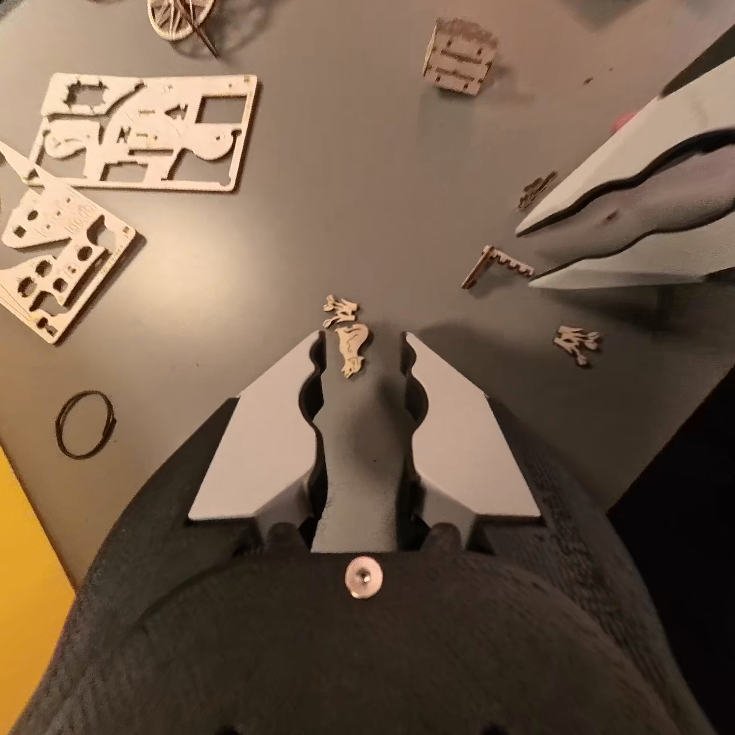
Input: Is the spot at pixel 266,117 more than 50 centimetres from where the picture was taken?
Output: nope
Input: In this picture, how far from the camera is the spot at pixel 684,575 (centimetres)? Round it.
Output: Estimated at 14 centimetres.
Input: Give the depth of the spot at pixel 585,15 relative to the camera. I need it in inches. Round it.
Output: Estimated at 8 inches.
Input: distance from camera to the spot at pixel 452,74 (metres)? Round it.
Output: Its depth is about 0.19 metres.
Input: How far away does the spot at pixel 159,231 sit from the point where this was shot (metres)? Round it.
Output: Maybe 0.21 metres.
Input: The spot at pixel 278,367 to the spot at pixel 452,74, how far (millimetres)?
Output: Roughly 214 millimetres in a straight line.
